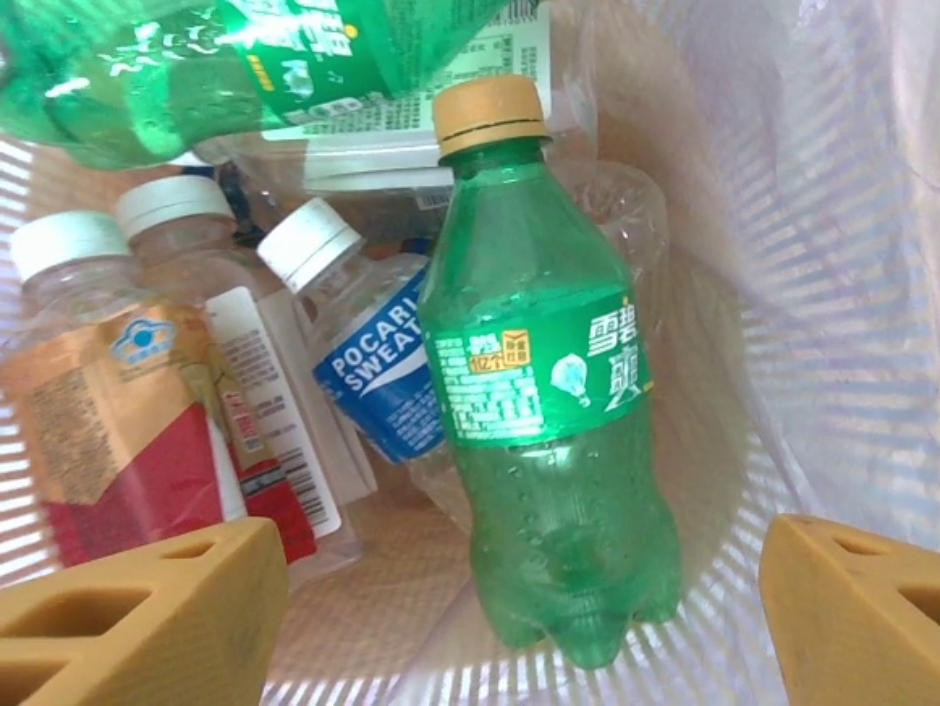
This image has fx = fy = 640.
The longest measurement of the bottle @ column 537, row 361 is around 15.8 cm.
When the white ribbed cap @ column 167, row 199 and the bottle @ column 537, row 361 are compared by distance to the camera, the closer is the bottle.
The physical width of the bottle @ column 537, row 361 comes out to 5.5 cm.
